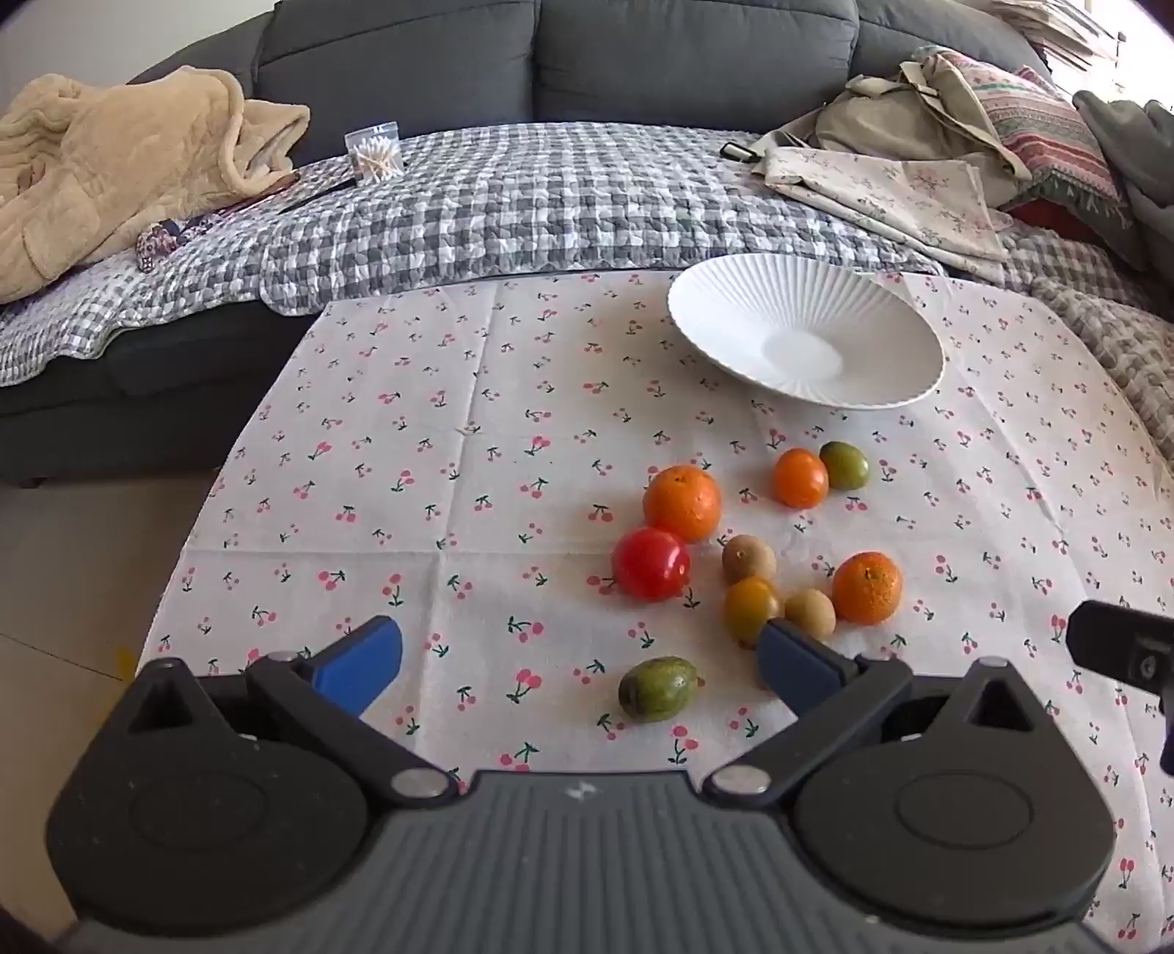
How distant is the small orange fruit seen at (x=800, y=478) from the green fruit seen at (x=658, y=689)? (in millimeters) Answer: Around 146 mm
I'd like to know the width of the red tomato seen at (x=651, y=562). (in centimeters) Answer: Around 3.8 cm
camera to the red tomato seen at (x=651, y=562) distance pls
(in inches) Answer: Around 10.0 in
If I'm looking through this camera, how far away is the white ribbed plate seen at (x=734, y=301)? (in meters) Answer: Around 0.411 m
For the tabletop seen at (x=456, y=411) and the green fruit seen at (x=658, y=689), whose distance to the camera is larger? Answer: The tabletop
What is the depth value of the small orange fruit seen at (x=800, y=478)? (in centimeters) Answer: Around 28.8 cm
